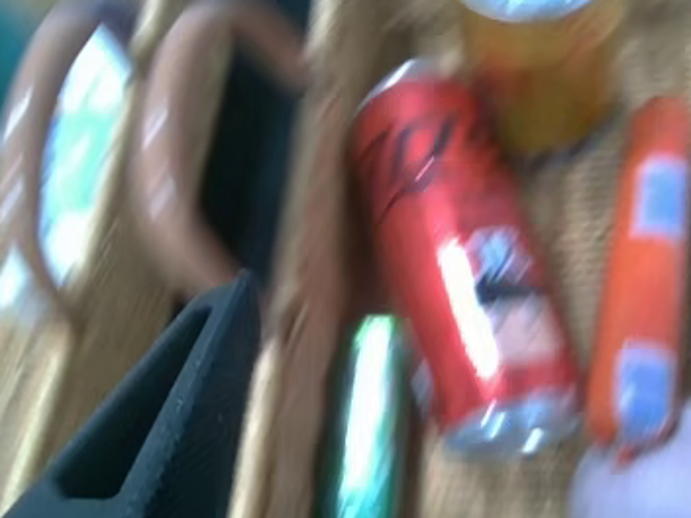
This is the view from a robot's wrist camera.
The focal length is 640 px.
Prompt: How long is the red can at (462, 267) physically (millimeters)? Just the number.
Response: 158

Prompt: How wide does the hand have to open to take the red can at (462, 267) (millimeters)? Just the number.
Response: 54

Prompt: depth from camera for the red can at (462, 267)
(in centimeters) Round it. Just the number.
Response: 22

